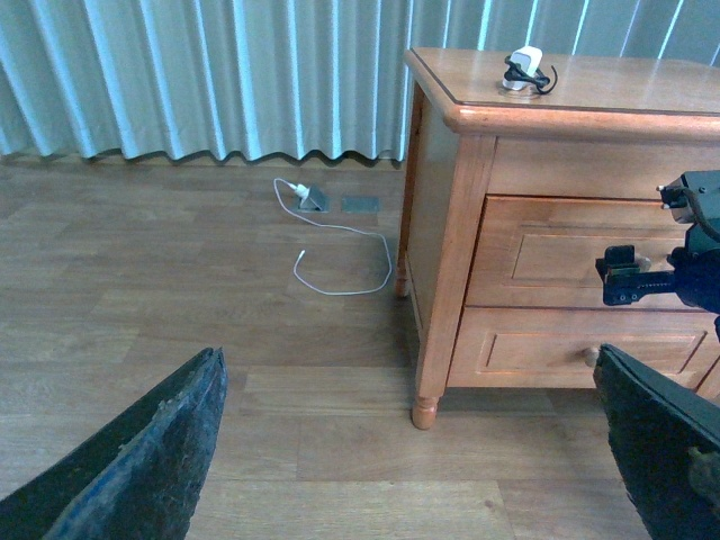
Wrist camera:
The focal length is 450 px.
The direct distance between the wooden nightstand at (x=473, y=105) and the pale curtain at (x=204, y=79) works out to 1.313 m.
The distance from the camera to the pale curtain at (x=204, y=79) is 1.466 m.
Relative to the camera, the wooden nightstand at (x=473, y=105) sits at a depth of 0.414 m.
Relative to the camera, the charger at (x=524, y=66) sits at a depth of 0.451 m.
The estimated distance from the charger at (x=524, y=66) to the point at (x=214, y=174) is 1.323 m.
